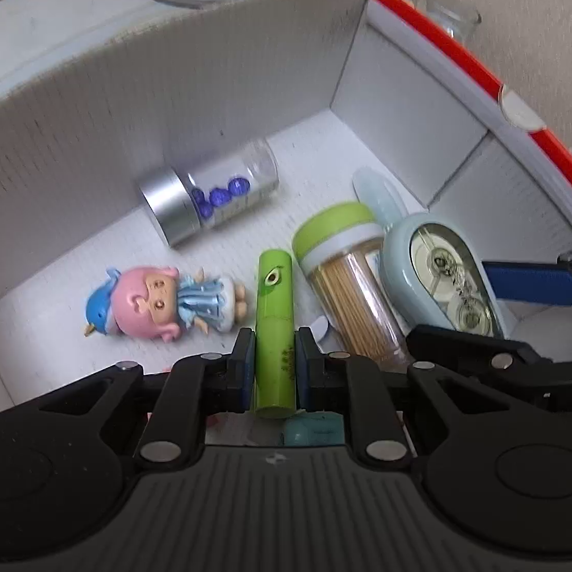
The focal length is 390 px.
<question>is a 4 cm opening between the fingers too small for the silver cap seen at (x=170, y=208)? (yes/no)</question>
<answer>no</answer>
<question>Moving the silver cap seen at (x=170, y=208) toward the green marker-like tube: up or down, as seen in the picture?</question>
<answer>down</answer>
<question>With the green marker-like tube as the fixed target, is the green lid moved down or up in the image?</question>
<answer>down</answer>
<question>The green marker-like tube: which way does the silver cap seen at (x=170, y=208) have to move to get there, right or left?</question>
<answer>right</answer>
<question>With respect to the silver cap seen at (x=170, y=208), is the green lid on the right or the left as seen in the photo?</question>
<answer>right</answer>
